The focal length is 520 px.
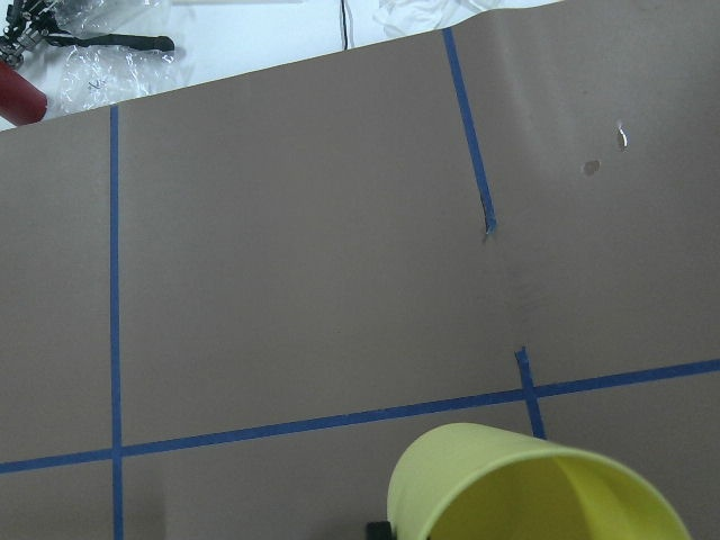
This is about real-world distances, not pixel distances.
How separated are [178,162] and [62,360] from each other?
0.246 m

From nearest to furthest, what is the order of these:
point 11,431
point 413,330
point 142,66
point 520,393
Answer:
1. point 520,393
2. point 413,330
3. point 11,431
4. point 142,66

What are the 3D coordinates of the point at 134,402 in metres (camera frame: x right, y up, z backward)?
(-0.228, -0.130, -0.527)

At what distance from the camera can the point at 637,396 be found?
1.478 feet

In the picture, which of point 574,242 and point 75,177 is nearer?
point 574,242

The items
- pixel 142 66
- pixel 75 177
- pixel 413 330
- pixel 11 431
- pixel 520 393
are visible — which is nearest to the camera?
pixel 520 393

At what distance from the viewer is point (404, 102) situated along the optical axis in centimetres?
56.0

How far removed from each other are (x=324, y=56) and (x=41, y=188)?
36.5cm

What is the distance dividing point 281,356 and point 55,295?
0.887ft

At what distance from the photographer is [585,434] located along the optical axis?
450 millimetres

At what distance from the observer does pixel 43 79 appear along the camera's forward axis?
78.2cm

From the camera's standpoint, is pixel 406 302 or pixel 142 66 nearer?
pixel 406 302

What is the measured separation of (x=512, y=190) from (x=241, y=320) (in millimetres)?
299

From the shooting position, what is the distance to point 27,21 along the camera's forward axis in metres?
0.796

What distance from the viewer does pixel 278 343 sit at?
51.7 centimetres

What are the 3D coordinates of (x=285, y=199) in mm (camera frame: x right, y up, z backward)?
(-80, 78, -555)

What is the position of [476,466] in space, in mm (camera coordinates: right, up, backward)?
(40, -66, -180)

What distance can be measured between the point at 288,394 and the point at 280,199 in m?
0.202

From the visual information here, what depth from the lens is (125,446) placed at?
1.697 feet

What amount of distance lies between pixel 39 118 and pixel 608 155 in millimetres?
759

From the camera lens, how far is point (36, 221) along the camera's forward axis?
60.2 cm

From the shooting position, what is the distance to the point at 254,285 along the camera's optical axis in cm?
53.6

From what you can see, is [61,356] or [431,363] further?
[61,356]
